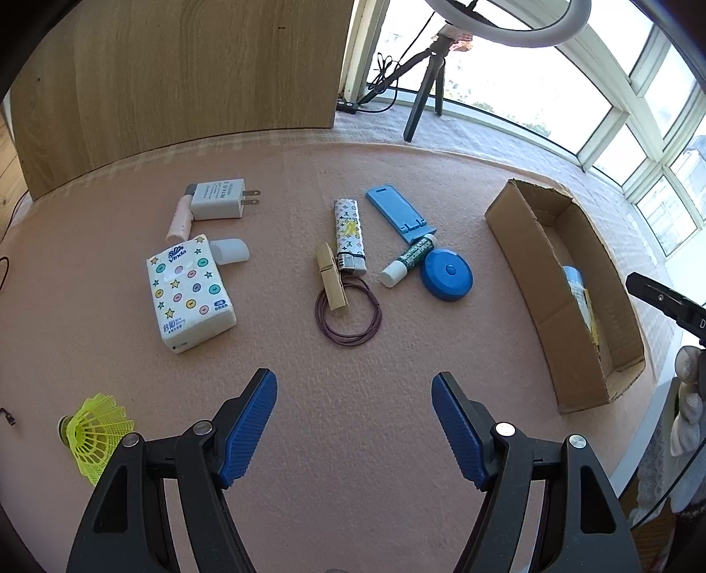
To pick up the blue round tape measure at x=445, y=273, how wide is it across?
4.8 cm
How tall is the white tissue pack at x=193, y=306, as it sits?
2.9 cm
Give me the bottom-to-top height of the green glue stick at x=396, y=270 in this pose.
1.6 cm
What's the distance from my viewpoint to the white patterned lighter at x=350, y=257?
21.6 cm
